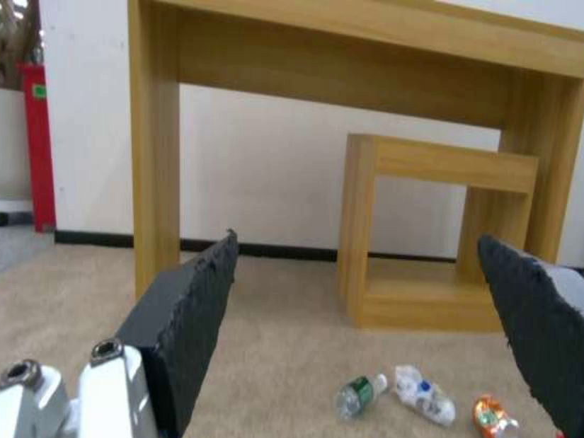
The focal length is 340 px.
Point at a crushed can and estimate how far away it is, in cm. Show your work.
Pixel: (497, 427)
Endpoints: (483, 436), (507, 414)
Size in pixels = sqrt((507 - 483)^2 + (436 - 414)^2) = 33 px
Actual size: about 6.9 cm
Depth = focal length * actual size / size in pixels = 340 * 6.9 / 33 = 71.1 cm
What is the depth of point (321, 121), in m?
1.58
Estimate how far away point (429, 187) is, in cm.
168.9
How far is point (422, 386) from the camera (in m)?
0.79
